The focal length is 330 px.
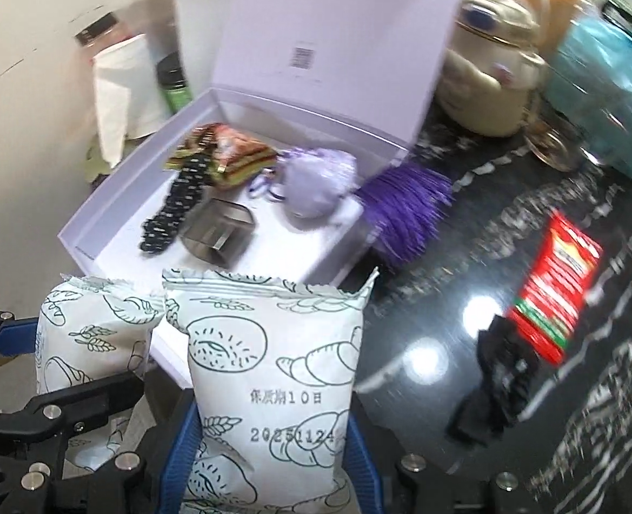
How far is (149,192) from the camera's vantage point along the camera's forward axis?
317 millimetres

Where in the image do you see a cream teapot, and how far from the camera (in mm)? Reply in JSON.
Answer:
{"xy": [492, 76], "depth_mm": 234}

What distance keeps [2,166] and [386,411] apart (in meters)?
0.602

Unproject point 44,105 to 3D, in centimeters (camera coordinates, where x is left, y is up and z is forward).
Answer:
(38.1, 24.8, 33.0)

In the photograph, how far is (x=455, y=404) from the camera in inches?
7.68

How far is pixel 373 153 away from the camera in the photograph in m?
0.252

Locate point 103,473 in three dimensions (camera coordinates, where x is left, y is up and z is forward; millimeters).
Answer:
(48, -49, 53)

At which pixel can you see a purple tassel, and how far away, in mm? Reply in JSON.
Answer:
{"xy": [406, 211], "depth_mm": 202}

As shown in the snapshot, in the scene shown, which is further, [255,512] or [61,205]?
[61,205]

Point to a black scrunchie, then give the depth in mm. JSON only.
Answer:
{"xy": [497, 379], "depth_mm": 191}

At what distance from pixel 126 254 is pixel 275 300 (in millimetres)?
254

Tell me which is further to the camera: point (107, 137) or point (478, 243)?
point (107, 137)

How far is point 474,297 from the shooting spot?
0.759 ft

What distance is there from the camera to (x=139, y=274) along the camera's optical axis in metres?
0.273

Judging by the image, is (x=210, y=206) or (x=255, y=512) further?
(x=210, y=206)

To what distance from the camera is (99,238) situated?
28.6cm

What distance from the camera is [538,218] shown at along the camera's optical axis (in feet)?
0.852

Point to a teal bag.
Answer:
(617,80)

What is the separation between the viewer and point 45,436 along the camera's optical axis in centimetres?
6.2

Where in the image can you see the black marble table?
(595,422)

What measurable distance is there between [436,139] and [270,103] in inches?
6.66

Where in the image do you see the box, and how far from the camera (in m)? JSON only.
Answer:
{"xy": [81, 238], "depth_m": 0.268}

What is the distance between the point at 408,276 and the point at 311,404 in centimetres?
17.6
